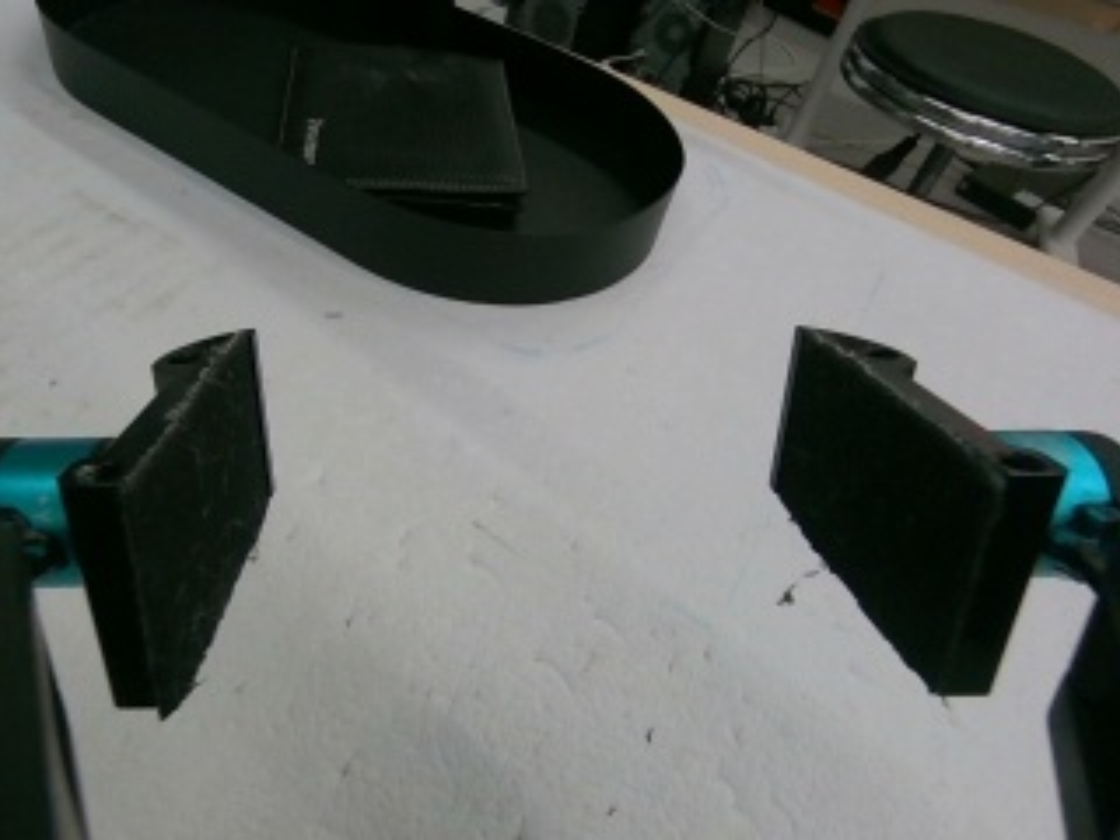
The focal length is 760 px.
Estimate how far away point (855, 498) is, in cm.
9.6
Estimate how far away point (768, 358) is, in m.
0.264
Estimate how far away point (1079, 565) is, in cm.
7.8
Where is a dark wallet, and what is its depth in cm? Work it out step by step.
Location: (404, 120)
Edge pixels: (290, 114), (516, 133)
Span in the image = √((516 − 290)² + (133 − 114)²) = 227 px
True span ≈ 9.1 cm
Depth = focal length × true span ÷ span in the image = 760 × 9.1 ÷ 227 = 30.5 cm
